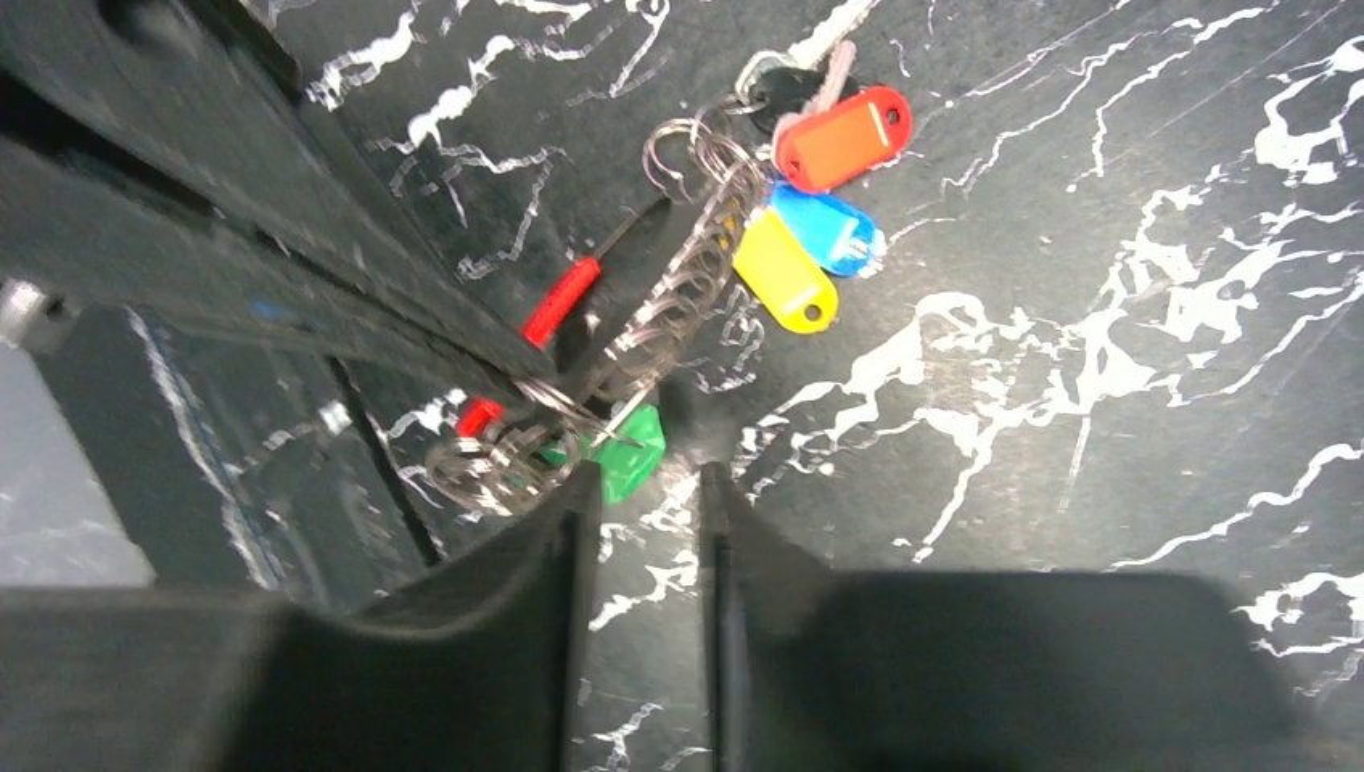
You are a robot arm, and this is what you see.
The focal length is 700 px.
To grasp the orange tag @ 850,137, what opening width is needed? No need to be exact.
The physical width of the orange tag @ 850,137 comes out to 2 cm.
camera to the orange tag @ 850,137 distance pls
No need to be exact.
The range from the camera to the orange tag @ 850,137 is 22 cm.
